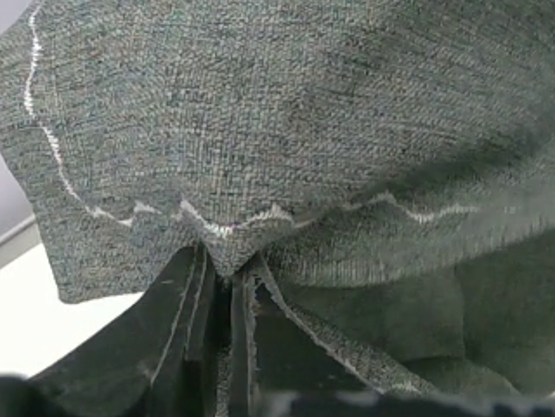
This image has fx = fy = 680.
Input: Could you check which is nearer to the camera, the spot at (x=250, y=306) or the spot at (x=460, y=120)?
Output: The spot at (x=250, y=306).
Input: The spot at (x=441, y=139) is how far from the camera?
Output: 0.128 meters.
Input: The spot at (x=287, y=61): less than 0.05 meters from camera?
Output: No.
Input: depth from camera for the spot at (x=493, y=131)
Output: 0.131 meters.
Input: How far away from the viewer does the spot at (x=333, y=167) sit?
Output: 0.123 meters.
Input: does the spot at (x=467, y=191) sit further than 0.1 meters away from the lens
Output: Yes.
